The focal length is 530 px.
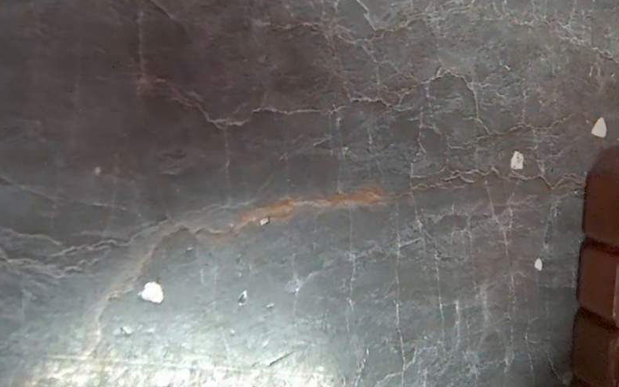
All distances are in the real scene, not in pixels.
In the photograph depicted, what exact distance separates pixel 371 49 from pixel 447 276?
3.44 inches

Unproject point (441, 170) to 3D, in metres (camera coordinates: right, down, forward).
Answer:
(0.051, -0.009, 0.200)

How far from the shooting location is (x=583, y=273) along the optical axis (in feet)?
0.751

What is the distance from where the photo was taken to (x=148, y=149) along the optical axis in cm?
16.4

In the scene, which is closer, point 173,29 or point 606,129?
point 173,29

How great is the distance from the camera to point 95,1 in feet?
0.498

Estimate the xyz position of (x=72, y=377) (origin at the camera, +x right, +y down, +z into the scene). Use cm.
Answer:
(-6.7, 4.8, 16.8)

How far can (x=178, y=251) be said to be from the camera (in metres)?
0.172

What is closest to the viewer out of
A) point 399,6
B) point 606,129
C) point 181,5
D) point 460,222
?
point 181,5

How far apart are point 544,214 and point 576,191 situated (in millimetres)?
20

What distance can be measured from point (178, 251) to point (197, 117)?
3.9 cm

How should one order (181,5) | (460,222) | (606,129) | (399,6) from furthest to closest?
(606,129), (460,222), (399,6), (181,5)

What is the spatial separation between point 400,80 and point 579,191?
0.332 ft

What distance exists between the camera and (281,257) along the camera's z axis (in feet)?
0.603

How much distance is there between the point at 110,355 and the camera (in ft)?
0.559

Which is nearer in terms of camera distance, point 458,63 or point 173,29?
point 173,29

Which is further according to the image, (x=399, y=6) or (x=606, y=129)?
(x=606, y=129)

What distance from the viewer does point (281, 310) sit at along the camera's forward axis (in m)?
0.187

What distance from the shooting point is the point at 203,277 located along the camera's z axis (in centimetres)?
17.6

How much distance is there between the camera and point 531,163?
21.5 cm

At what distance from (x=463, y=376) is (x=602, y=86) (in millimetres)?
131

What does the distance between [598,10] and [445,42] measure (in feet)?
0.268

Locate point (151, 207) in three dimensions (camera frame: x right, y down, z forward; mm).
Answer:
(-46, 3, 167)
